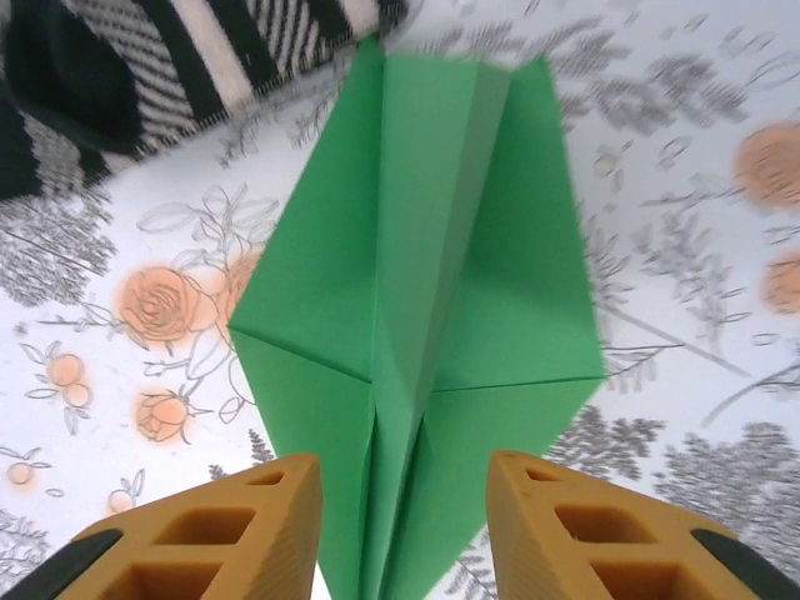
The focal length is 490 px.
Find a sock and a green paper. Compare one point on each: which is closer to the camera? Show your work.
Sock: at (109, 81), depth ≈ 15.7 cm
Green paper: at (415, 334), depth ≈ 12.5 cm
Depths: 12.5 < 15.7
Closer to the camera: green paper
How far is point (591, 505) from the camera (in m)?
0.072
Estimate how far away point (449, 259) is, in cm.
11.4
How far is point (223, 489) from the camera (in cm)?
7.6
